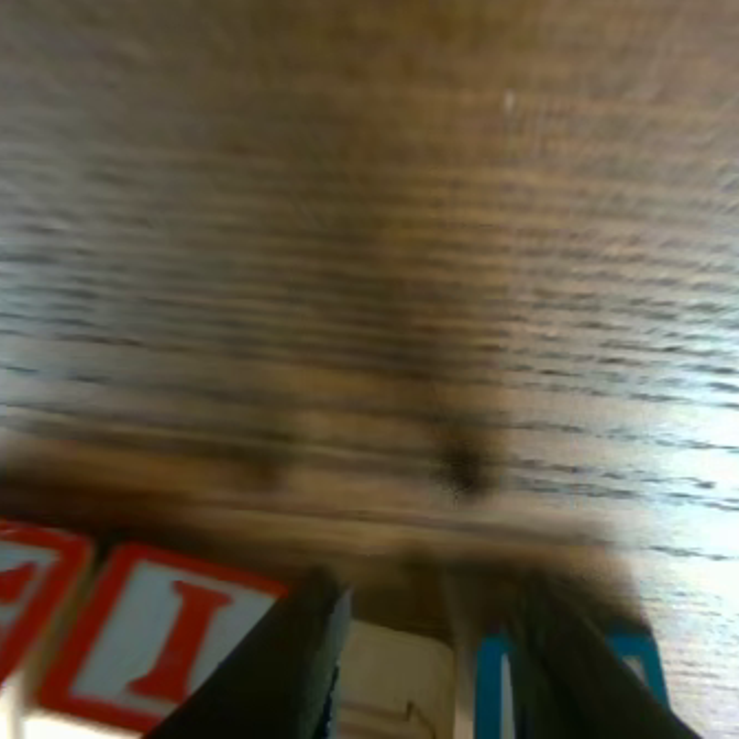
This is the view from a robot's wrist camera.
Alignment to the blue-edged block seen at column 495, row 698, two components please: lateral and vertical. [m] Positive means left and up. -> [-0.012, -0.025]
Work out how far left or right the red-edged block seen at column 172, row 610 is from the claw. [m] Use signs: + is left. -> 0.037
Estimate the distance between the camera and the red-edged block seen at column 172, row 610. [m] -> 0.106
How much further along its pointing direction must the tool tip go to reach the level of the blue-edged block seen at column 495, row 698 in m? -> 0.005
